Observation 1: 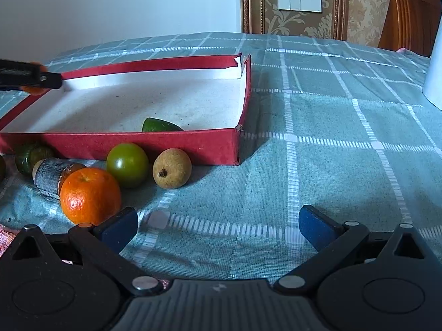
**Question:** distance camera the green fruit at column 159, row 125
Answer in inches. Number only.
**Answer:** 7.8

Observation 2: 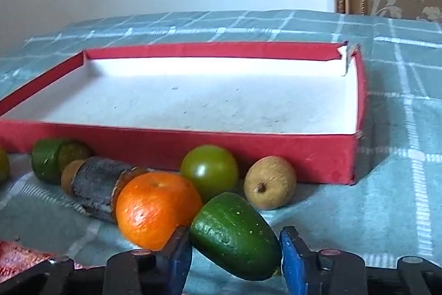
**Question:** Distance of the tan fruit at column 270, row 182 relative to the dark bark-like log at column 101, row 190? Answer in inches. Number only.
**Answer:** 3.6

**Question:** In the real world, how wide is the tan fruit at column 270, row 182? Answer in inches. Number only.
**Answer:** 1.2

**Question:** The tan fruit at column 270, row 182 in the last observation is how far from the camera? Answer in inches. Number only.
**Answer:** 7.9

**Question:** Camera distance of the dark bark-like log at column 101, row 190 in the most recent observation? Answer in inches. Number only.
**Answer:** 7.6

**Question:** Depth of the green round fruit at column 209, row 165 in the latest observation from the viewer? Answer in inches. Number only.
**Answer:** 7.9

